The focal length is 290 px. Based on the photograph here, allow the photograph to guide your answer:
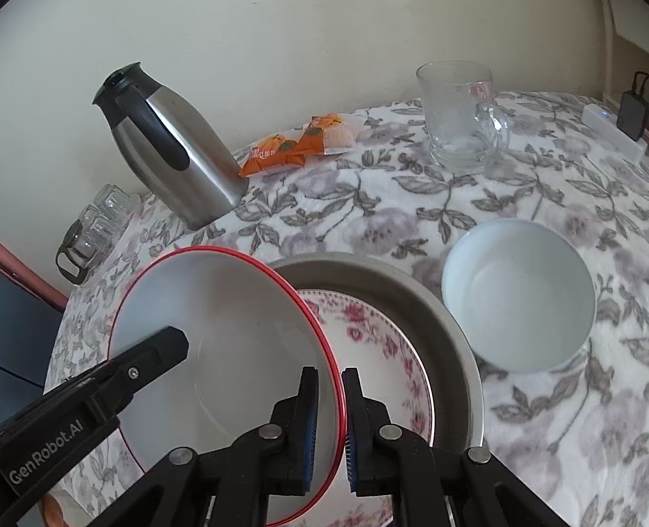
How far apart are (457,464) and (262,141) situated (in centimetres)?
43.8

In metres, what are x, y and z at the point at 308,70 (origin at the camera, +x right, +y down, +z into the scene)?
(-0.028, -0.338, 0.423)

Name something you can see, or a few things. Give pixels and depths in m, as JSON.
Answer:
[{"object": "floral plate", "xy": [381, 344], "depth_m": 0.179}]

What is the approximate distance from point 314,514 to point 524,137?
0.453 meters

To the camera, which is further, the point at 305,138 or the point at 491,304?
the point at 305,138

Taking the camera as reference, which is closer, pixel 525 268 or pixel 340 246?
pixel 525 268

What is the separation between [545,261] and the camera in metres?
0.170

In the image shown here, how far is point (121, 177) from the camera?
0.587 m

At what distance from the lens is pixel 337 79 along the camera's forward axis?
1.432 feet

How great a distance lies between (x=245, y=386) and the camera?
14.1cm

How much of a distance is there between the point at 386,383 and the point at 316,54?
0.492 m

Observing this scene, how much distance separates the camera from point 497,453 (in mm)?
141

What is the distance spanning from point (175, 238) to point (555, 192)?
0.530 m

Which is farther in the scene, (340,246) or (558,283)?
(340,246)

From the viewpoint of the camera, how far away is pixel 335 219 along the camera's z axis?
1.036 ft

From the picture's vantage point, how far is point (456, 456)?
0.063 m

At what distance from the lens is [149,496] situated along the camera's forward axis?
4.4 cm

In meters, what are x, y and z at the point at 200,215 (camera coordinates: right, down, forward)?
(-0.180, -0.074, 0.394)
